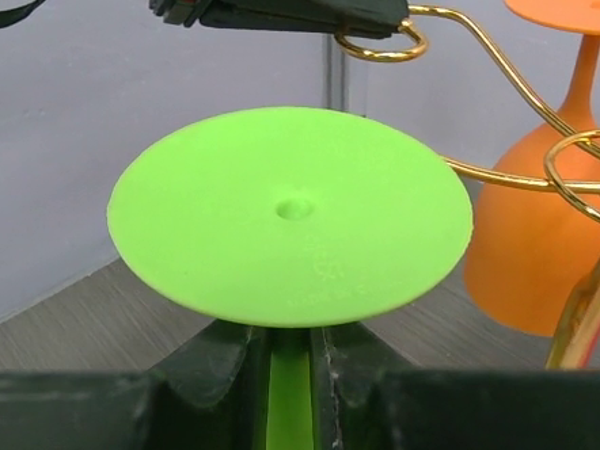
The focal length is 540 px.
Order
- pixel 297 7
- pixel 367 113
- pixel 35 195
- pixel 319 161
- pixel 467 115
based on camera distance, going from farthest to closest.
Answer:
pixel 367 113, pixel 467 115, pixel 35 195, pixel 297 7, pixel 319 161

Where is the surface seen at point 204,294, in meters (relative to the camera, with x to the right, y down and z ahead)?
(-0.017, 0.012, 0.094)

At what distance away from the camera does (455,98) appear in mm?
696

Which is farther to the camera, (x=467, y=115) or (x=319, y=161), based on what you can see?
(x=467, y=115)

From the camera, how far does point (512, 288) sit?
279mm

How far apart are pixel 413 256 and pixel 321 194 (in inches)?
0.97

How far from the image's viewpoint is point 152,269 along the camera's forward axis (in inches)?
3.84

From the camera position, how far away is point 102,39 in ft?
1.818

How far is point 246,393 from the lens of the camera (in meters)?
0.079

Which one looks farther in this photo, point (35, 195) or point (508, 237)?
point (35, 195)

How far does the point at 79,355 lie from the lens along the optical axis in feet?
1.675

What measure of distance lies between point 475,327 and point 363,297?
45.9 centimetres

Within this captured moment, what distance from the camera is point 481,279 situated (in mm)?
299

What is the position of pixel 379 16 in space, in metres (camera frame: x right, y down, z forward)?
(0.032, -0.085, 0.216)

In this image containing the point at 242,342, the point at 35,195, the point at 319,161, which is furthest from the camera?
the point at 35,195

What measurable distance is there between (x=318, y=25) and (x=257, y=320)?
0.537ft

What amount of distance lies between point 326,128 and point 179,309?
1.487ft

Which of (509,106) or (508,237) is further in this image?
(509,106)

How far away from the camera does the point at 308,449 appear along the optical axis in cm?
11.4

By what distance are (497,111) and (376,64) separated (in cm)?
19.3

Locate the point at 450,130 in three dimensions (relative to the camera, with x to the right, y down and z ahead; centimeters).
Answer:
(20.4, -12.8, 72.4)

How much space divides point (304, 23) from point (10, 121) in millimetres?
422

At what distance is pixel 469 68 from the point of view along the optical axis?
2.172 ft
